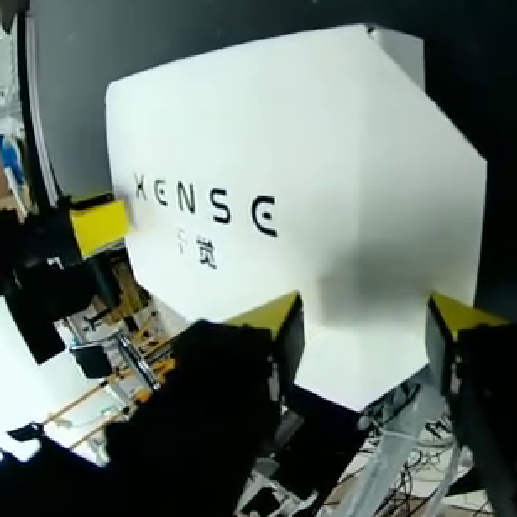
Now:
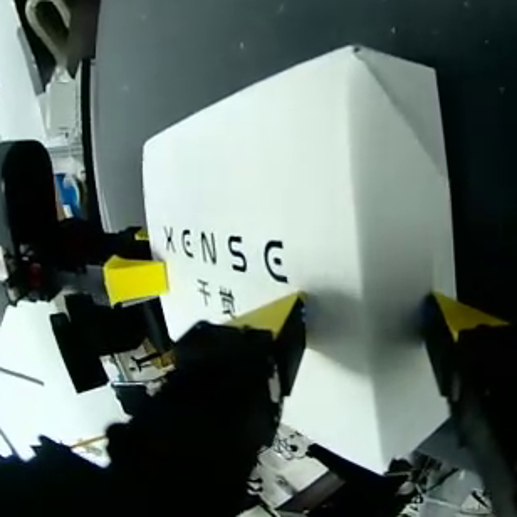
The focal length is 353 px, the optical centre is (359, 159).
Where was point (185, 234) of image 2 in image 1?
[159, 182]
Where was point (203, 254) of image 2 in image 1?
[180, 203]
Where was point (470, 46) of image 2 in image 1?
[447, 9]
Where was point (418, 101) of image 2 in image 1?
[403, 57]
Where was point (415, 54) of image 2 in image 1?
[393, 11]
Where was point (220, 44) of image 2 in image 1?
out of view
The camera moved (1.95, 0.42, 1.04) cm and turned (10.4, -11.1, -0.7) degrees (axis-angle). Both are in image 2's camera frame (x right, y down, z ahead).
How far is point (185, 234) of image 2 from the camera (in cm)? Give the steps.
Match in image 1: (159, 182)
Lens distortion: too large to triangulate
Estimated depth ≈ 15.6 cm
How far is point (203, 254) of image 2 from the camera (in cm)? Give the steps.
Match in image 1: (180, 203)
Lens distortion: too large to triangulate
Estimated depth ≈ 14.3 cm
